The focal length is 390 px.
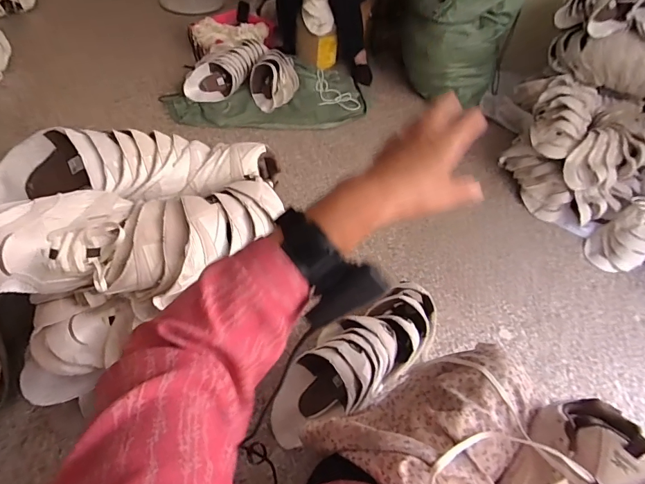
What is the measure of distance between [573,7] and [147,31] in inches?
78.78

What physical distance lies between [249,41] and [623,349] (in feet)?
6.23

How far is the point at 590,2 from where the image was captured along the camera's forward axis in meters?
1.60

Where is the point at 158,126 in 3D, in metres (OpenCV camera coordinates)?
(-0.660, -0.461, 1.581)

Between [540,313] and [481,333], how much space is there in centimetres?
23.5

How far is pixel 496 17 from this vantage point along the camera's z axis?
1.69m

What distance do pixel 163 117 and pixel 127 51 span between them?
1.867ft

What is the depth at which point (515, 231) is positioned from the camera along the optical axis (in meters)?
1.41

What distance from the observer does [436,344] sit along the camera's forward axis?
106.8cm

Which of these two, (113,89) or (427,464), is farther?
(113,89)

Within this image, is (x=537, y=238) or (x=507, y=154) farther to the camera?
(x=507, y=154)

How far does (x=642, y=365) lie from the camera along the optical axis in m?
1.12

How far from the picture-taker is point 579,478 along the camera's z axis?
0.43 m

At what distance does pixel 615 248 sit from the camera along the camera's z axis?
4.521ft

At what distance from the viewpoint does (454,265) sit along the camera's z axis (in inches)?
49.60

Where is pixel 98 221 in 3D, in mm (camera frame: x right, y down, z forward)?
(-326, -29, 566)

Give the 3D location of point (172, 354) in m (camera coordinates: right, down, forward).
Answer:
(-0.102, 0.077, 0.262)

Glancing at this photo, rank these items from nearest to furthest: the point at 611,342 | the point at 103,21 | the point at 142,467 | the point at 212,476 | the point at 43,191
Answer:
1. the point at 142,467
2. the point at 212,476
3. the point at 43,191
4. the point at 611,342
5. the point at 103,21

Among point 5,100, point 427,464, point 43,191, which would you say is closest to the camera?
point 427,464

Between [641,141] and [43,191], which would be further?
[641,141]

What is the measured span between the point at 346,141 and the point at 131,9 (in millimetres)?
1668

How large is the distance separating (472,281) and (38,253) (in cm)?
111.1

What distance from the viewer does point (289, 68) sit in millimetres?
1801
